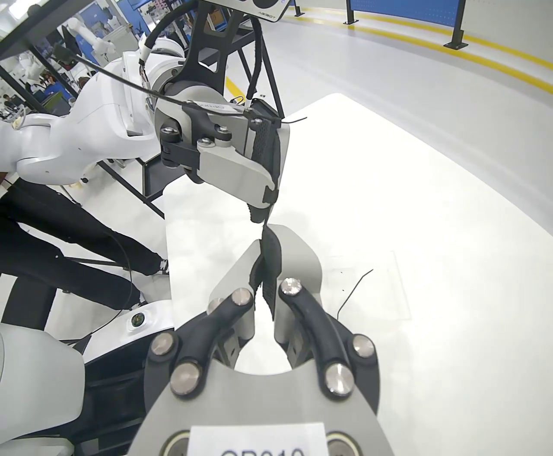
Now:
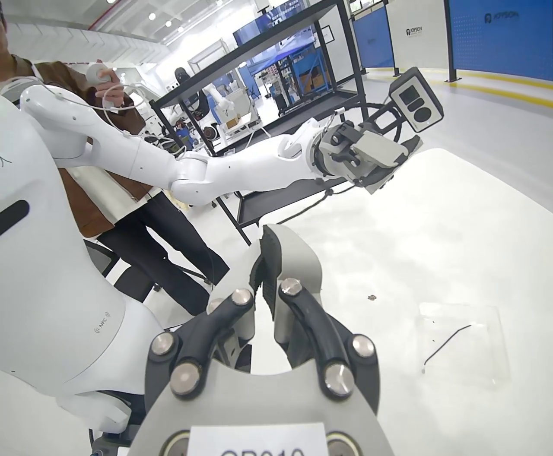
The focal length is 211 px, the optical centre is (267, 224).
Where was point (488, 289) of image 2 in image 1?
[385, 233]
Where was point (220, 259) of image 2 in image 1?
[134, 241]
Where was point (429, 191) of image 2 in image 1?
[333, 142]
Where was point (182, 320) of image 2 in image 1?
[108, 319]
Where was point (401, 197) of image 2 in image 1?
[308, 150]
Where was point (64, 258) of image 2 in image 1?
out of view
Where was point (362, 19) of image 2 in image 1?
out of view
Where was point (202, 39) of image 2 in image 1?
out of view
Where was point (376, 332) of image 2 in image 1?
hidden
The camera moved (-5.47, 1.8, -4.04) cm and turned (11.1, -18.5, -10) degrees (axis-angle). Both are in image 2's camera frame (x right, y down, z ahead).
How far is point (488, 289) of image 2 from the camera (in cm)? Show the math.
Match in image 1: (385, 233)
Lens distortion: too large to triangulate
Depth ~ 28.8 cm
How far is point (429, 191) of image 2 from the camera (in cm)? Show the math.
Match in image 1: (333, 142)
Lens distortion: too large to triangulate
Depth ~ 47.3 cm
